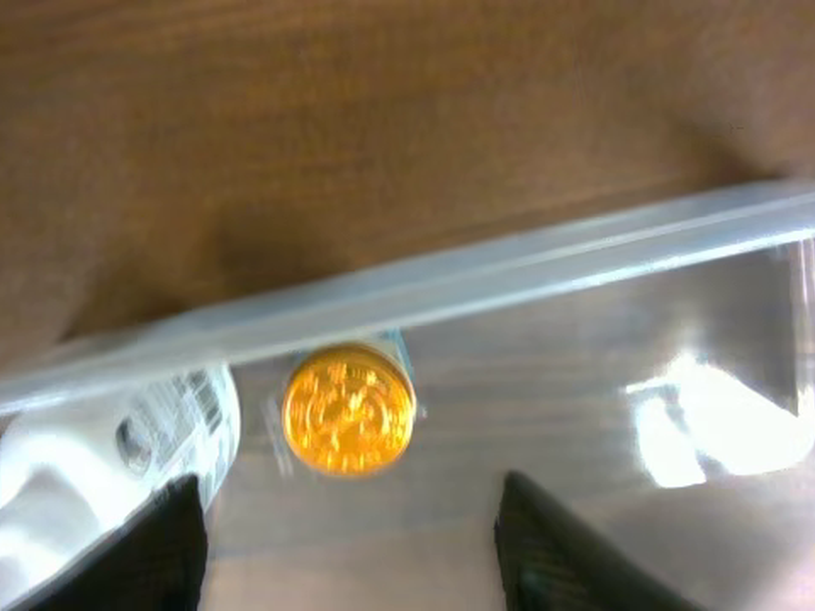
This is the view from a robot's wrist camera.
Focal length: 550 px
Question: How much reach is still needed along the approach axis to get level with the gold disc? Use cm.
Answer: approximately 6.5 cm

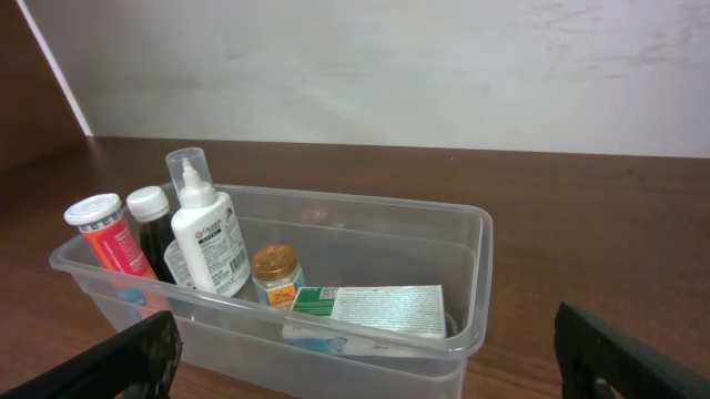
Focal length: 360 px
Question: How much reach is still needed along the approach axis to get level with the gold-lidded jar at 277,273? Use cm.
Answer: approximately 17.8 cm

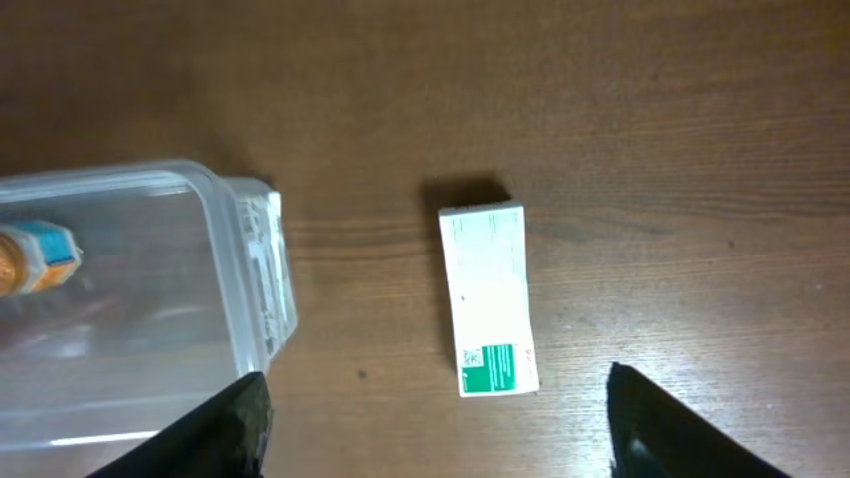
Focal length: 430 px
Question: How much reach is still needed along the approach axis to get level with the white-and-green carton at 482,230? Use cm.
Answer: approximately 16.6 cm

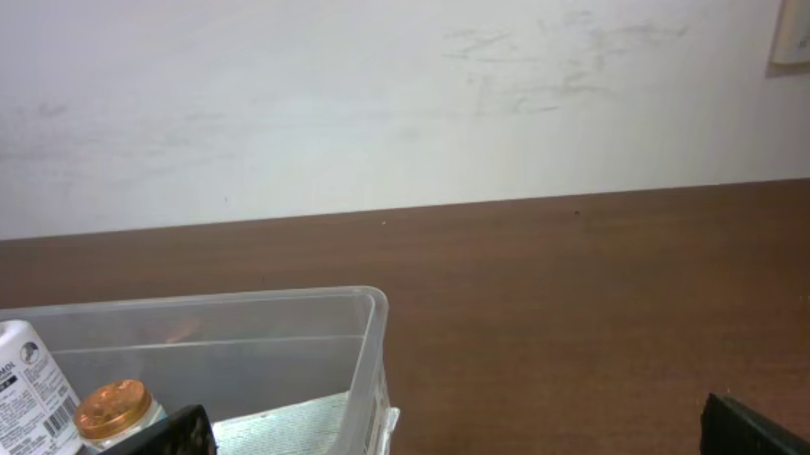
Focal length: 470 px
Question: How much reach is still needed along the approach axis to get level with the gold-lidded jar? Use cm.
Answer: approximately 14.0 cm

